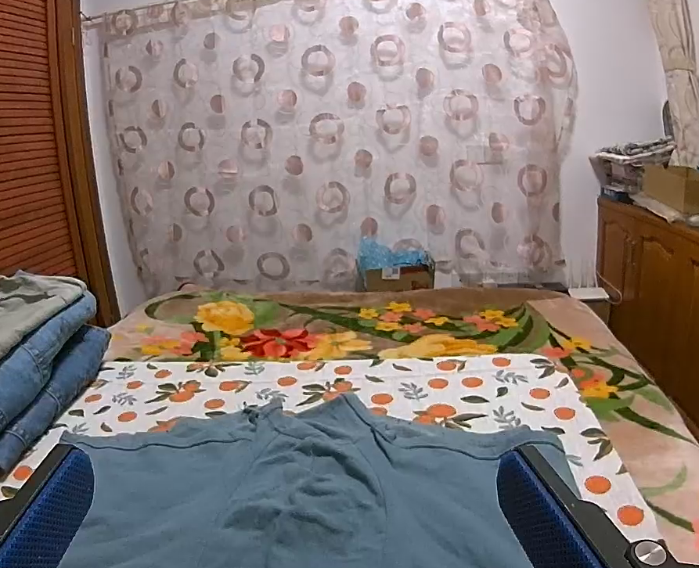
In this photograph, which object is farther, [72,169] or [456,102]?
[456,102]

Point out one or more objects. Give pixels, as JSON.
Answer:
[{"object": "shorts", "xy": [298, 552]}]

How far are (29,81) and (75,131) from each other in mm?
449

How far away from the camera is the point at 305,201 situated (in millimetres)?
2244

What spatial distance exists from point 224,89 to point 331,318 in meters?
1.37

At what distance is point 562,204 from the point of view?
208.9cm

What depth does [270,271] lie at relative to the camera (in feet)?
7.65

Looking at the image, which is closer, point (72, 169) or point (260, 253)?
point (72, 169)

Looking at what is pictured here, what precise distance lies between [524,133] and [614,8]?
811mm

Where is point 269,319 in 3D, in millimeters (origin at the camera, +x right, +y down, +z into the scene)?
(-220, 98, 1375)

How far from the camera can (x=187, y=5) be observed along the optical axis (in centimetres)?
206.6

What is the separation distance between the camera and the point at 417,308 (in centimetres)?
145.7

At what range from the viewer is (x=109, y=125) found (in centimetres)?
224.7

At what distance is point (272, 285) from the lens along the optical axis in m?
2.34

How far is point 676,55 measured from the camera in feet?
5.16

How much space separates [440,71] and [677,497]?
76.03 inches

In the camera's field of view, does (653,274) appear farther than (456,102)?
No

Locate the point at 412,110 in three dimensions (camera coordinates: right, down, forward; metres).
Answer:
(0.288, -0.757, 2.098)
